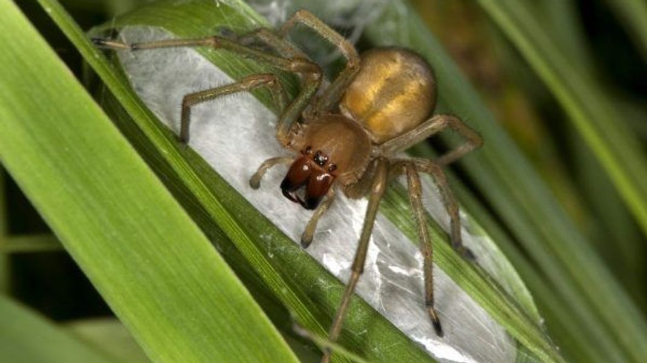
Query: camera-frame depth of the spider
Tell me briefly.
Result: 9.6 cm from the camera.
